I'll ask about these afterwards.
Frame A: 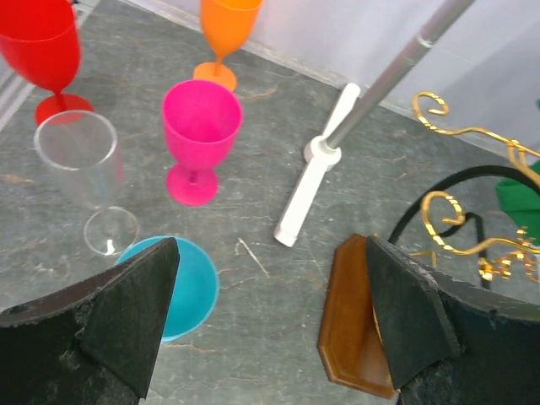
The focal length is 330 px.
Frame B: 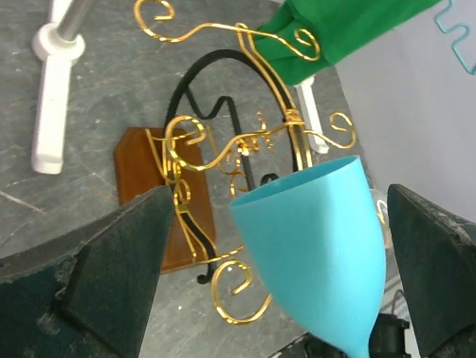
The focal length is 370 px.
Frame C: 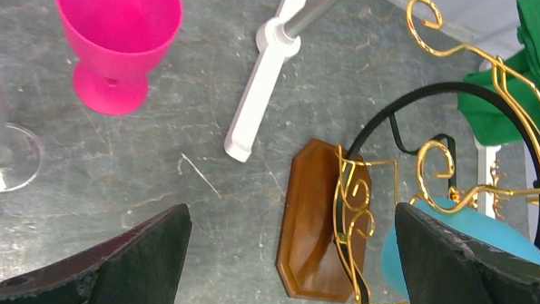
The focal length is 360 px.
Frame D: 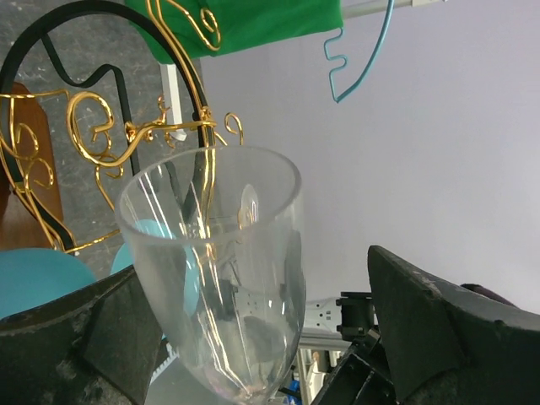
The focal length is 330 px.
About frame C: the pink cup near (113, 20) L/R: left
